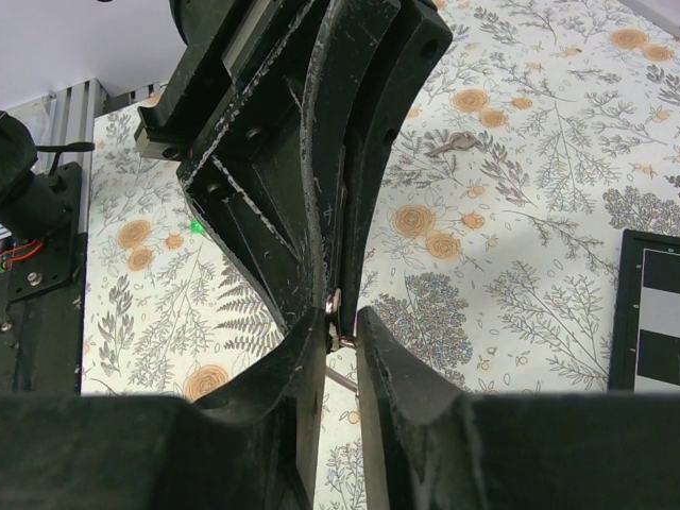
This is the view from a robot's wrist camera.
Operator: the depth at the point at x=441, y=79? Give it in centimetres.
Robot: around 55.2cm
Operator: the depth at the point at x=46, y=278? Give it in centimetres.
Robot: around 48.1cm
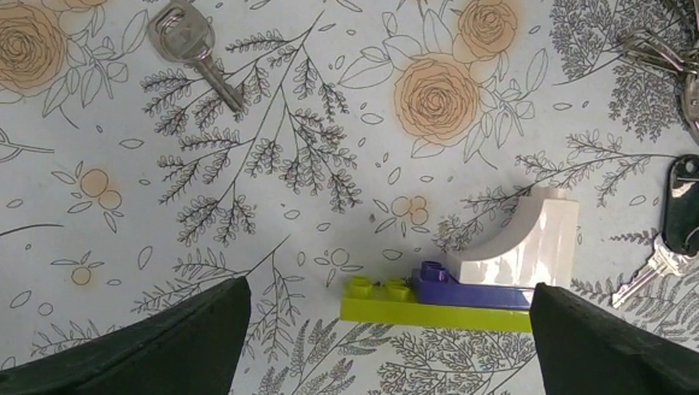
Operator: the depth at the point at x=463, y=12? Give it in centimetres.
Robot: around 23.7cm
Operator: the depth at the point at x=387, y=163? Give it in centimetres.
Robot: around 23.9cm
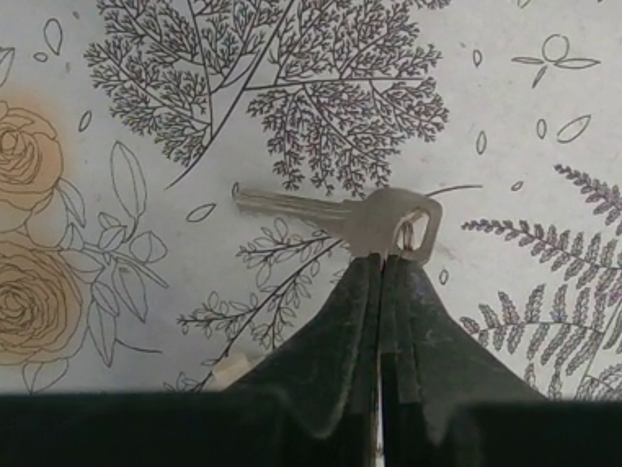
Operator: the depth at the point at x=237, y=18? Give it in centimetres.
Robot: around 17.3cm
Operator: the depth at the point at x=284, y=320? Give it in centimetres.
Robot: around 19.6cm
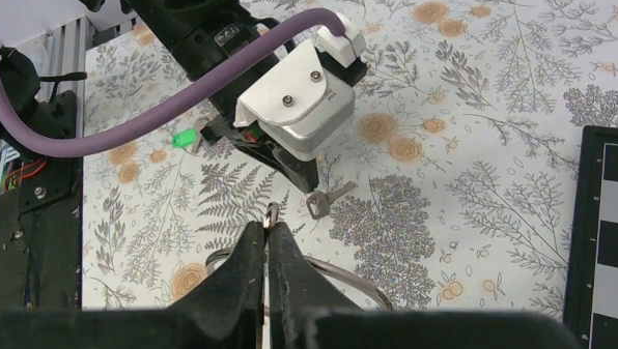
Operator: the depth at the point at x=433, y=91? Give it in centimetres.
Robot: around 47.2cm
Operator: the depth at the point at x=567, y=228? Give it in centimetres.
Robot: around 36.3cm
